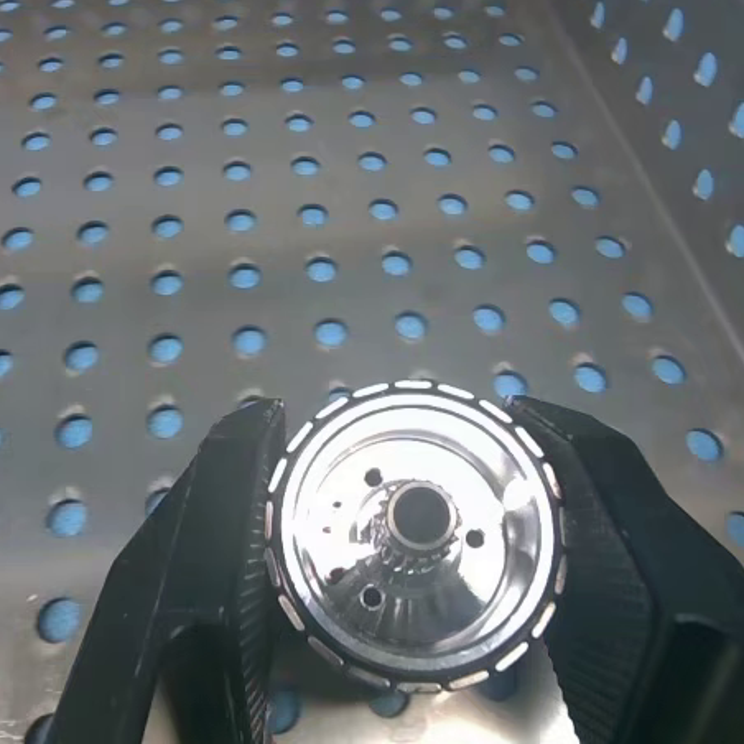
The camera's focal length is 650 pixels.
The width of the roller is four centimetres.
